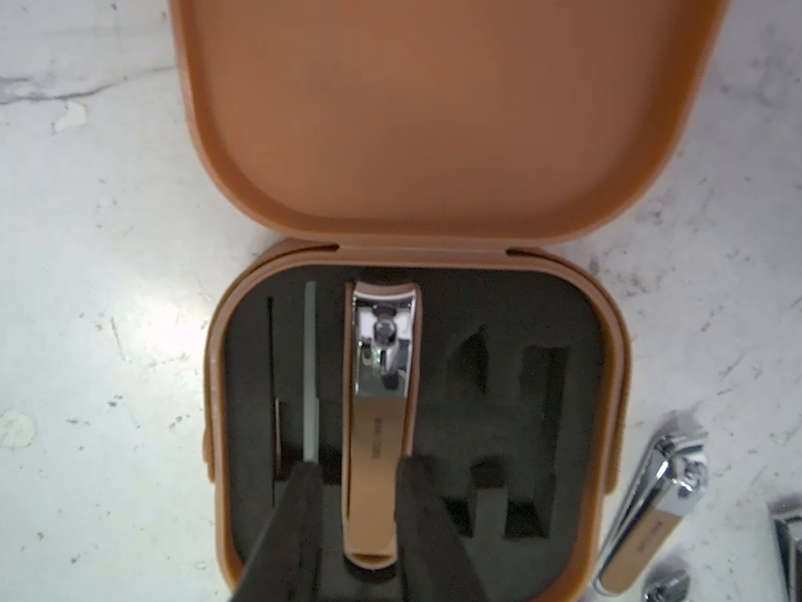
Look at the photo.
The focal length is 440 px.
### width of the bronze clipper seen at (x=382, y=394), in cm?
1.7cm

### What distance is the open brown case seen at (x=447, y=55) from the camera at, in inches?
3.8in

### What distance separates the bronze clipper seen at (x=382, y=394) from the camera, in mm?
112mm

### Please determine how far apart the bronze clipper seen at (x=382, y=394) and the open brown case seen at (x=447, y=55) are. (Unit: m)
0.077m

